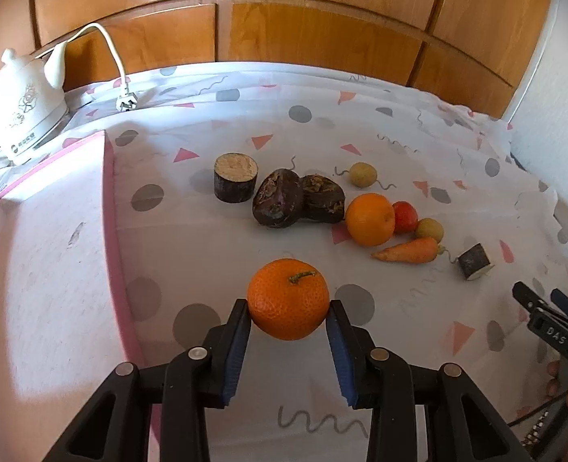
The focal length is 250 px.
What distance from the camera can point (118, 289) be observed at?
12.3cm

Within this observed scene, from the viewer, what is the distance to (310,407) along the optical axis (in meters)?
0.11

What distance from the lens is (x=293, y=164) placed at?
24.1 cm

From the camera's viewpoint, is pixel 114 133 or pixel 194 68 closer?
pixel 114 133

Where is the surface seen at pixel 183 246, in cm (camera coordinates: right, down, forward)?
(-7.2, 1.0, 16.7)

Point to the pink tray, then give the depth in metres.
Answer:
(111, 218), 0.157 metres

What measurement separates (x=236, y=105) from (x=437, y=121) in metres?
0.32

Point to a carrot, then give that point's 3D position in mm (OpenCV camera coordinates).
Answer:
[407, 251], at (97, 15, 179)

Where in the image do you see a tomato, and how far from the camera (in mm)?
(406, 217), 192 mm

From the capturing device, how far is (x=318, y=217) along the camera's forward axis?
0.19 m

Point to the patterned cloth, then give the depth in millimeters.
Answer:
(391, 129), 317 millimeters

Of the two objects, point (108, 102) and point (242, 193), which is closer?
point (242, 193)

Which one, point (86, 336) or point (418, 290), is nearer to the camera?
point (86, 336)

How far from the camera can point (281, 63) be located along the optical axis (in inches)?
14.27

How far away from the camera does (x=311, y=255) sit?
178 millimetres

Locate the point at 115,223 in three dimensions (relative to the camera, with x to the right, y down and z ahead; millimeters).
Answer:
(-133, -7, 165)

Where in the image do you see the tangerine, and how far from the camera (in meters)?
[288,300], 0.099 meters

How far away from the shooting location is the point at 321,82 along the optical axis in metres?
0.35

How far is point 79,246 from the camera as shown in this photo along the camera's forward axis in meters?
0.15

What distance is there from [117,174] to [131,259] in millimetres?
106

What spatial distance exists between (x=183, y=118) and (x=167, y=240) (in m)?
0.17

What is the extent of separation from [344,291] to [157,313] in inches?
4.89

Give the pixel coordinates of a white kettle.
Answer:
(22, 116)
